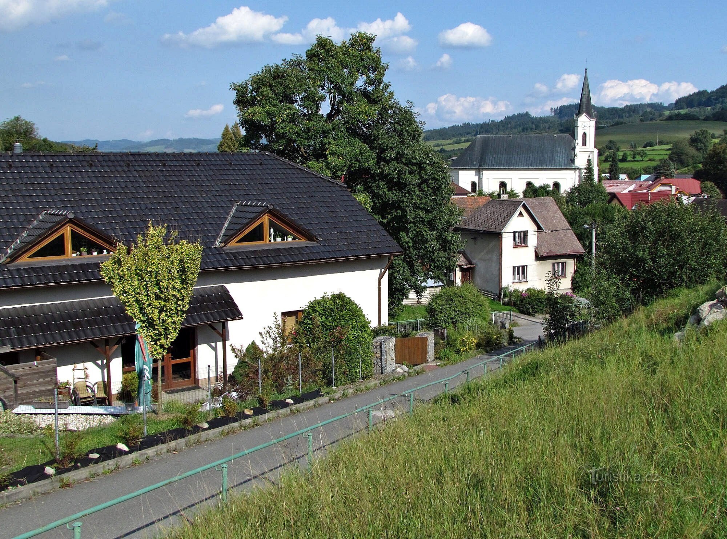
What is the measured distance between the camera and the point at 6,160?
1780 centimetres

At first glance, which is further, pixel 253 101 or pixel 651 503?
pixel 253 101

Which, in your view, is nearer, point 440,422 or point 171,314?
point 440,422

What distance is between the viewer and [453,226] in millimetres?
29250

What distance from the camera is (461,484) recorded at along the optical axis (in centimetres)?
611

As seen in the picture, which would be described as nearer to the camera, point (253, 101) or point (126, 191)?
point (126, 191)

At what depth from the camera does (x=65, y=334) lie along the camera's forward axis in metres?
14.6

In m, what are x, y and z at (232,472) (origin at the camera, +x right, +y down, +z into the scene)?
(-2.02, 3.15, 9.68)

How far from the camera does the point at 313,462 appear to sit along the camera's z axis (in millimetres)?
7926

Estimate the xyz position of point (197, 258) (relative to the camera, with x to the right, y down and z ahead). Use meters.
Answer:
(-3.59, -0.23, 13.54)

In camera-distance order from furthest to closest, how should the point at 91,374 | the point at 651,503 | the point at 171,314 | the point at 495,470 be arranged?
the point at 91,374 > the point at 171,314 > the point at 495,470 > the point at 651,503

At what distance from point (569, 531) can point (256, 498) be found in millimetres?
3372

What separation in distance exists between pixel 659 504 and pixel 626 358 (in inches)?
183

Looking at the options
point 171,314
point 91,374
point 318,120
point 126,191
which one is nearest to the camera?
point 171,314

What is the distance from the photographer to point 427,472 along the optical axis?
6602 millimetres

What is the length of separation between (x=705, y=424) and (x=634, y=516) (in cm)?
196

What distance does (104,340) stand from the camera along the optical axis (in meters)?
15.5

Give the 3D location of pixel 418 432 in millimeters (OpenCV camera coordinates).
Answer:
(722, 2156, 8250)

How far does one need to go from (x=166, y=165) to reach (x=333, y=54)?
11624 millimetres

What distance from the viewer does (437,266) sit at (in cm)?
2847

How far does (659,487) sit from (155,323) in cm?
1029

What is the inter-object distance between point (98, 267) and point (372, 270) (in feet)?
29.3

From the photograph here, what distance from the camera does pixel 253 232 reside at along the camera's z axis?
19.1 meters
